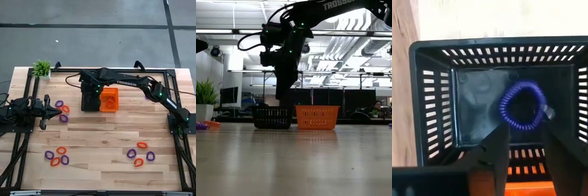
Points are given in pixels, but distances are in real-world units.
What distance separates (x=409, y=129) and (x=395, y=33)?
101 mm

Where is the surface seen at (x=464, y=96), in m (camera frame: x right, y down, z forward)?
(-0.026, -0.001, 0.186)

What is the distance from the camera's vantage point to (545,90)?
17.7cm

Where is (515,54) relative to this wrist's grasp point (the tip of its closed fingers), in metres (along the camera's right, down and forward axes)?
(-0.002, -0.056, 0.042)

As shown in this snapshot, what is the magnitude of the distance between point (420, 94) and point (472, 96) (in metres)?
0.052

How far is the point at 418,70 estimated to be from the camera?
0.463 ft

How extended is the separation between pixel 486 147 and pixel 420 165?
102 mm

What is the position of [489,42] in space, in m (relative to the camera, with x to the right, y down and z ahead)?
(0.000, -0.040, 0.129)

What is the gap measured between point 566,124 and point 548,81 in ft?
0.158

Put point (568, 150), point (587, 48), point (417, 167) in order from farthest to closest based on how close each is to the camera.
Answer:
point (587, 48)
point (568, 150)
point (417, 167)

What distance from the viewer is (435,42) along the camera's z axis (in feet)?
0.439

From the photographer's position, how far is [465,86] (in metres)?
0.185

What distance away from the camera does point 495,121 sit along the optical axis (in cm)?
18.5

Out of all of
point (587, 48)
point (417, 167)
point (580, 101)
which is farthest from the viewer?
point (580, 101)

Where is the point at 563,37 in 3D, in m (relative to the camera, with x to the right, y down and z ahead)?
(0.054, -0.044, 0.124)

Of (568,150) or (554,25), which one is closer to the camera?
(568,150)

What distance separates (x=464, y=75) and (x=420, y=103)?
0.054 m

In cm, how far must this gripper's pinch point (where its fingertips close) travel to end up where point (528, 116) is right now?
7.5

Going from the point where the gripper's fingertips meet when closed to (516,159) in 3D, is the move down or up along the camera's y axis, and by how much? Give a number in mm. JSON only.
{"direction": "down", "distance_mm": 39}

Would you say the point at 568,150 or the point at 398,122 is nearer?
the point at 568,150

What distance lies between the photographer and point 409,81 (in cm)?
19.5

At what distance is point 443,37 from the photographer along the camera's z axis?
18.8cm

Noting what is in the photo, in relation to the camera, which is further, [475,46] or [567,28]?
[567,28]

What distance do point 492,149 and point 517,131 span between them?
11.7cm

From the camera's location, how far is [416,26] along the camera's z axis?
0.624ft

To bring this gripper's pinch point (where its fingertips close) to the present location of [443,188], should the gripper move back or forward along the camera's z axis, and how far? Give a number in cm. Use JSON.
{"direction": "back", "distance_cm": 7.0}

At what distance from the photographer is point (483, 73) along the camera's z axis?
182mm
